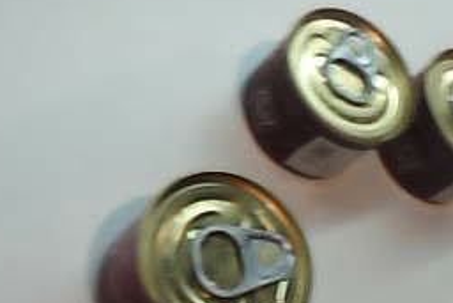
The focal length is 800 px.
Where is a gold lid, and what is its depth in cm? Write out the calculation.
Pixel: (351, 80)
Opposite edges: (298, 23), (403, 129)
Size in pixels = sqrt((403 - 298)^2 + (129 - 23)^2) = 149 px
True size: about 5.3 cm
Depth = focal length * true size / size in pixels = 800 * 5.3 / 149 = 28.5 cm
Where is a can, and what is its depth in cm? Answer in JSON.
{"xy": [206, 280], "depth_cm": 21.8}
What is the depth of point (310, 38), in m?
0.281
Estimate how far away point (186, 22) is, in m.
0.302
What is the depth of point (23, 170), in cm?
24.4
